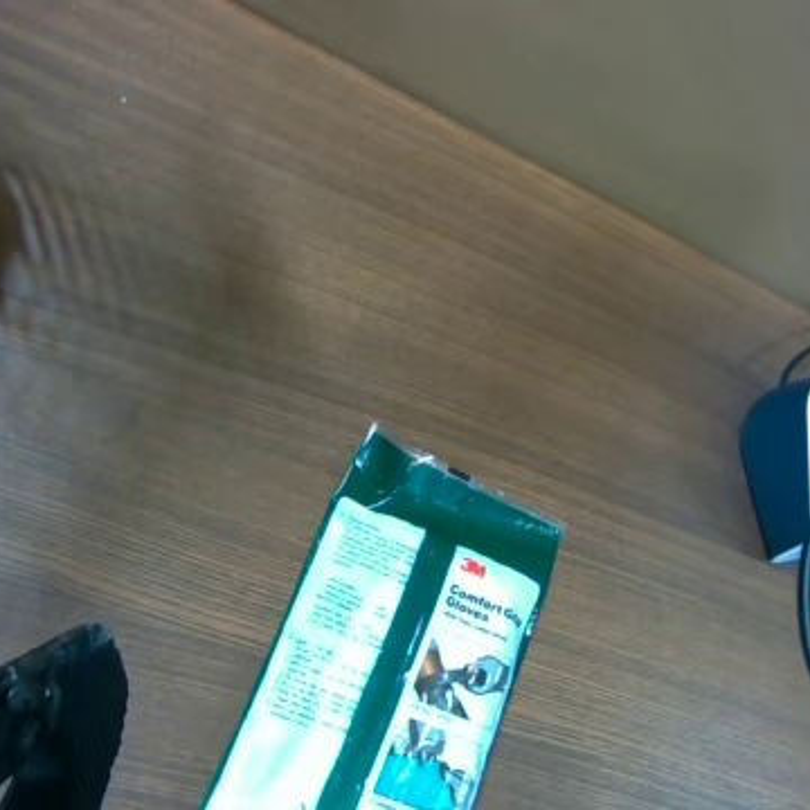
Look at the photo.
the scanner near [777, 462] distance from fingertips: 44.3 cm
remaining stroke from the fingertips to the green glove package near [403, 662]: 21.9 cm
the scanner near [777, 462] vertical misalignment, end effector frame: down: 18.0 cm
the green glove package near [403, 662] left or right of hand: left
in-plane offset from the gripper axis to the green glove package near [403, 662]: left: 5.5 cm, then down: 22.2 cm
